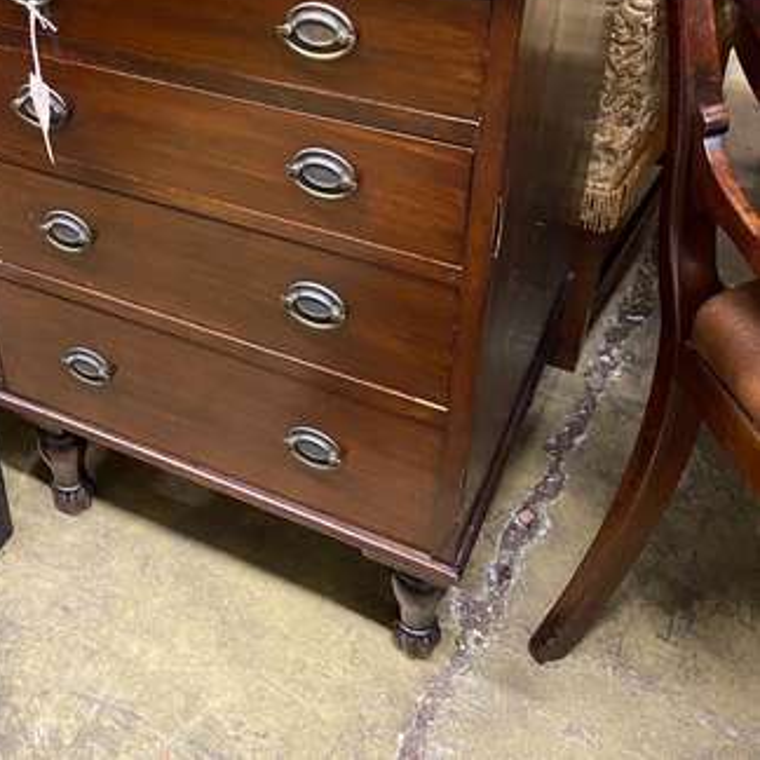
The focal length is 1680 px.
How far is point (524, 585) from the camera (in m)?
1.802
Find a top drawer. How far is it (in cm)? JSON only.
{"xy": [214, 17], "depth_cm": 136.2}
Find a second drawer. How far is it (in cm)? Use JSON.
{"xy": [216, 153], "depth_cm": 143.6}
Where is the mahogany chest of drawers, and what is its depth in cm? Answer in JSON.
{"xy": [275, 99], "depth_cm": 137.5}
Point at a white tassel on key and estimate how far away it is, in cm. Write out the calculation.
Pixel: (38, 78)
Endpoints: (31, 3), (50, 163)
Apparent size = √((50 − 31)² + (163 − 3)²) = 161 px
Real size ≈ 14.0 cm
Distance = focal length × real size / apparent size = 1680 × 14.0 / 161 = 146.1 cm
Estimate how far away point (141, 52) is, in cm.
141.5
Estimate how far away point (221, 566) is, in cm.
183.4
